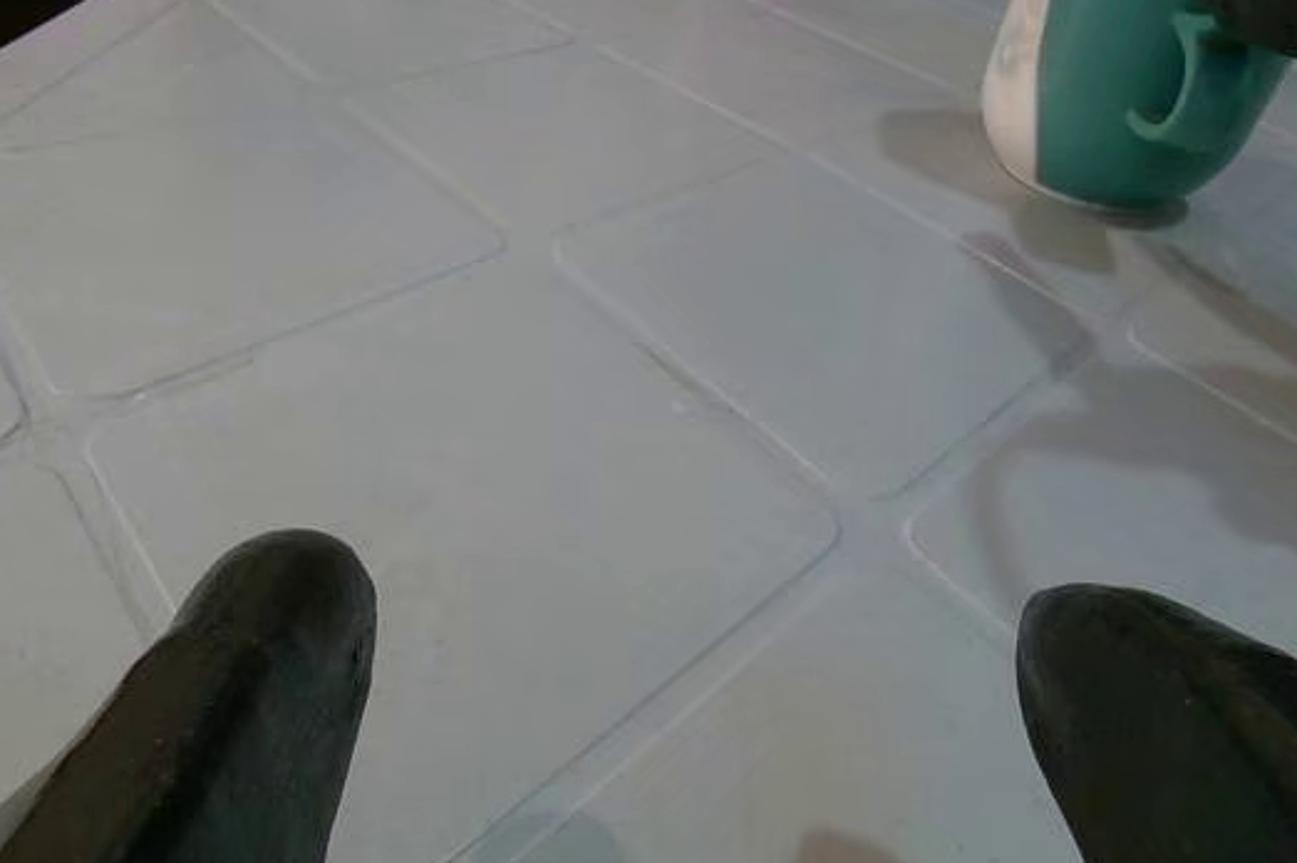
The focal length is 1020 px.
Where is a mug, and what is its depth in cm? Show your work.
Location: (1122, 95)
Opposite edges: (999, 31), (1255, 119)
Apparent size = √((1255 − 999)² + (119 − 31)²) = 271 px
Actual size ≈ 7.8 cm
Distance = focal length × actual size ÷ apparent size = 1020 × 7.8 ÷ 271 = 29.4 cm
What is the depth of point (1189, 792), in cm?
7.4
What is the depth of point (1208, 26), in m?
0.243
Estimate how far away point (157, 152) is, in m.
0.248
